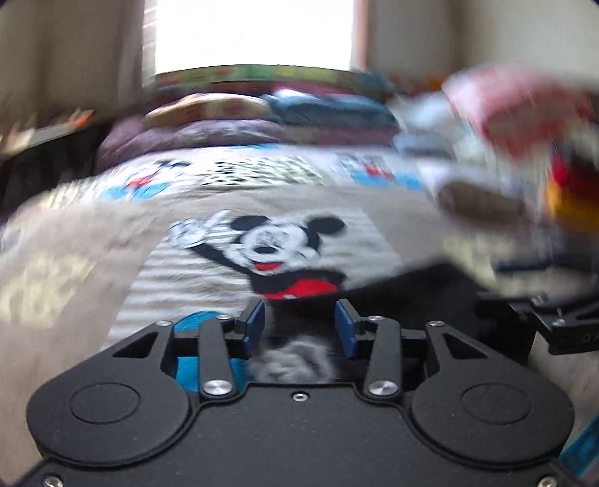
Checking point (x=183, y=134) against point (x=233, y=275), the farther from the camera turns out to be point (x=183, y=134).
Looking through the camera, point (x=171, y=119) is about 105.4 cm away.
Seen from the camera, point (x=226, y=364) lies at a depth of 7.0 cm.
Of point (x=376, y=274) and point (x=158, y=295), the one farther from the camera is point (x=376, y=274).
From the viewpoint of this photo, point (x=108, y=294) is 23.1 cm away.
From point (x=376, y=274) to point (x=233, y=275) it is 14.5 cm.
